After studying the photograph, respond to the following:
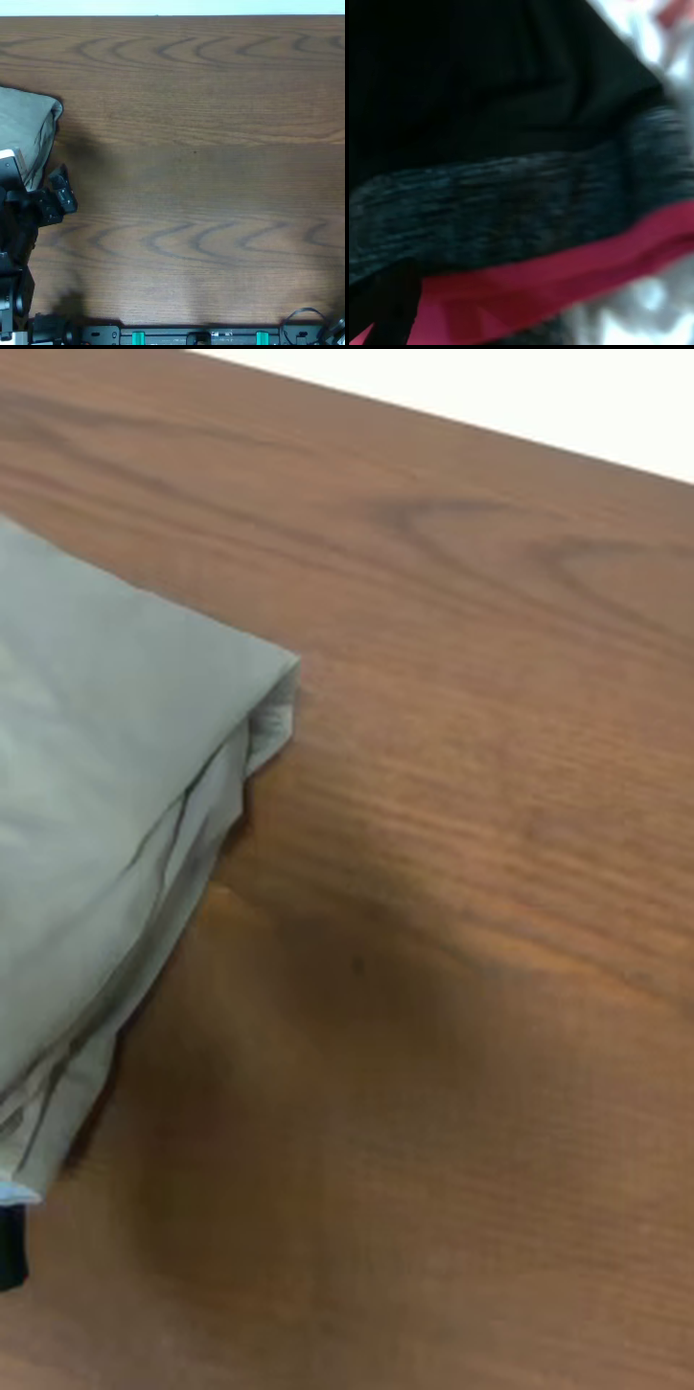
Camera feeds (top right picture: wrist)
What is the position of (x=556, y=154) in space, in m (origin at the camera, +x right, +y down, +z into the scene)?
(0.016, -0.008, 0.142)

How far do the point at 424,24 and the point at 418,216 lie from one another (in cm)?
9.1

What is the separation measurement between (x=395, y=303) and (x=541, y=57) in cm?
11.2

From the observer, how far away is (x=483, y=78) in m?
0.15

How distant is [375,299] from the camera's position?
8.1 centimetres

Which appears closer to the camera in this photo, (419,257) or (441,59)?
(419,257)

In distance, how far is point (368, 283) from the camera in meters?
0.08

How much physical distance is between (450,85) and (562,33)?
5.8 centimetres

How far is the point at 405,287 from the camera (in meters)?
0.09

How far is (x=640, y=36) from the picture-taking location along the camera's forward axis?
13.7 centimetres

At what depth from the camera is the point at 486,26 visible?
0.492 ft

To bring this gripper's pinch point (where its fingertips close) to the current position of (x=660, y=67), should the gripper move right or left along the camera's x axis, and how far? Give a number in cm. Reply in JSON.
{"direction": "right", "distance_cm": 4.9}

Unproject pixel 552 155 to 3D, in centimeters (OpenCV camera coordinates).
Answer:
(1.5, -0.8, 14.3)

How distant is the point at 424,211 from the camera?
13.8 centimetres

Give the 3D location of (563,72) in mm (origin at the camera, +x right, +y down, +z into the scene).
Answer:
(19, -46, 141)

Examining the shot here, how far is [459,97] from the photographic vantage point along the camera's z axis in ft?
0.50

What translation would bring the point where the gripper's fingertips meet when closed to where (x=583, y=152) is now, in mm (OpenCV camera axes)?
(14, -43, 47)

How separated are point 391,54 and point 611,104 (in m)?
0.11

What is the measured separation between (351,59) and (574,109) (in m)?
0.11

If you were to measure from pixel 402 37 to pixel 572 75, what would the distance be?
8.5 centimetres

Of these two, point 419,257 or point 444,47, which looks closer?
point 419,257

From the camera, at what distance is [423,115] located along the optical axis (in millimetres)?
154

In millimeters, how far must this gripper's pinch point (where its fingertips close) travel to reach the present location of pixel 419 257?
67
